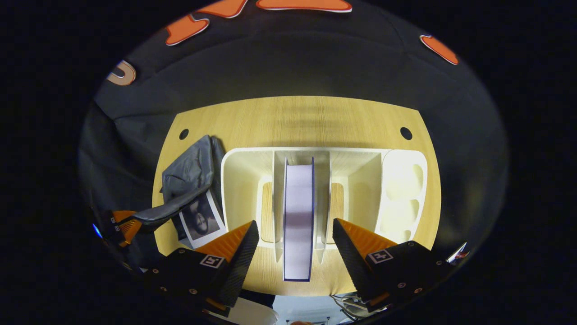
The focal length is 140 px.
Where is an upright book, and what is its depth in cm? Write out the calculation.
Pixel: (297, 217)
Edges: (283, 219), (314, 219)
Size in the image = 314 - 283 = 31 px
Actual size ≈ 2.7 cm
Depth = focal length * actual size / size in the image = 140 * 2.7 / 31 = 12.2 cm
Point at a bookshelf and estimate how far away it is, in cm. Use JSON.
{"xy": [239, 180], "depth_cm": 28.5}
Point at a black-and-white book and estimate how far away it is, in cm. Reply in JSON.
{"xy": [202, 219], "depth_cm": 33.2}
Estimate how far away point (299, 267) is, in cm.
10.8
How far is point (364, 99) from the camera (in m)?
0.446
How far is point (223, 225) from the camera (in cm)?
31.5
